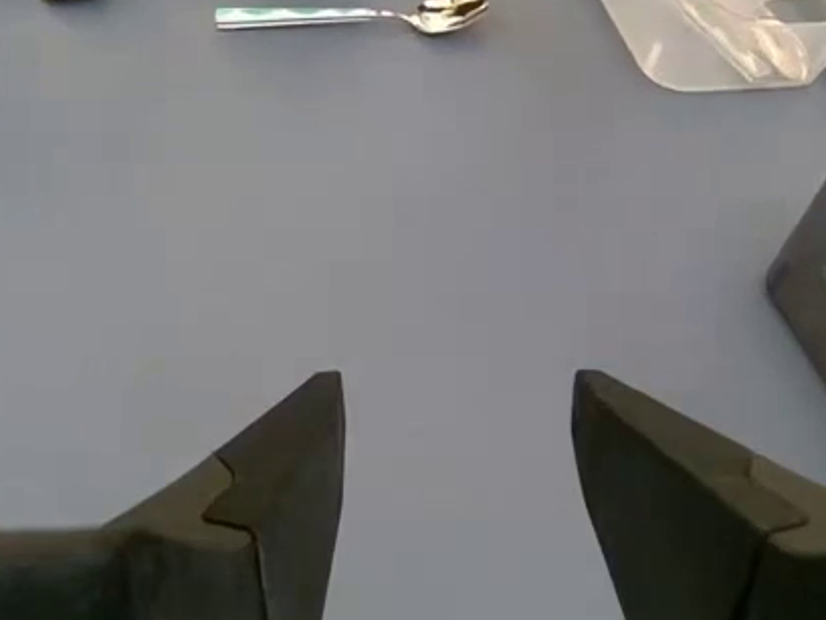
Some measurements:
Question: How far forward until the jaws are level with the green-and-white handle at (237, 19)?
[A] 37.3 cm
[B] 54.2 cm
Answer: [A] 37.3 cm

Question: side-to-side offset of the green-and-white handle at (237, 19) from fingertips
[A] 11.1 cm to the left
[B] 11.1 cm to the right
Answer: [A] 11.1 cm to the left

